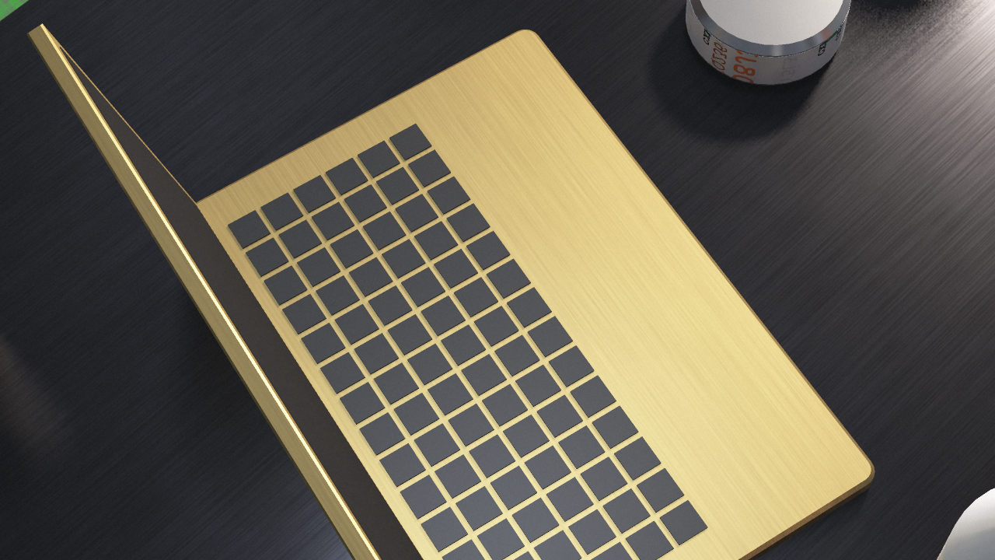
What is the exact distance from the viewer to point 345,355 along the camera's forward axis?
0.92 metres

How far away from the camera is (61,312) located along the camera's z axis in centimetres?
95.0

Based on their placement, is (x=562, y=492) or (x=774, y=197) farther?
(x=774, y=197)

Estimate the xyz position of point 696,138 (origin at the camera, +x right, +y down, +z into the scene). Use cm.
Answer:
(10.4, -7.4, 98.7)

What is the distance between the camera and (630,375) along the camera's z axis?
91.1 centimetres

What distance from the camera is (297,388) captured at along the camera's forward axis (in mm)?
814

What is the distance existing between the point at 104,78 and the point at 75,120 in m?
0.03

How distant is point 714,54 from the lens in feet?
3.25

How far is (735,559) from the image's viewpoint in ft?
2.84

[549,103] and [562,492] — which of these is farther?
[549,103]

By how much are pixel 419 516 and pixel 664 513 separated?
0.11m

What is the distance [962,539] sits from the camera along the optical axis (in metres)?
0.68

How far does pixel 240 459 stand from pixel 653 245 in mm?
229

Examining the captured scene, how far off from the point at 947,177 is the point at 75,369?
0.45m

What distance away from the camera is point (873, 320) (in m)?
0.93

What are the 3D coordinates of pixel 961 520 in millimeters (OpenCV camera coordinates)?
(168, 87, 685)
